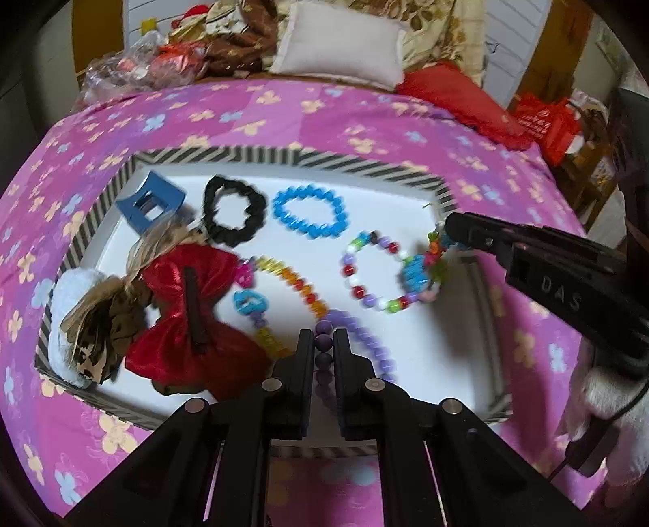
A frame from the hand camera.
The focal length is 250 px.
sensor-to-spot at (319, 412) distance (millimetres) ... 136
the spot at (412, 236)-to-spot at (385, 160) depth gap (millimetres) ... 68
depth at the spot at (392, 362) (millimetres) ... 159
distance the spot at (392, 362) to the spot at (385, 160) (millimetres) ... 244
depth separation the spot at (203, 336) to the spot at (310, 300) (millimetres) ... 48
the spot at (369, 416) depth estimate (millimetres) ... 70
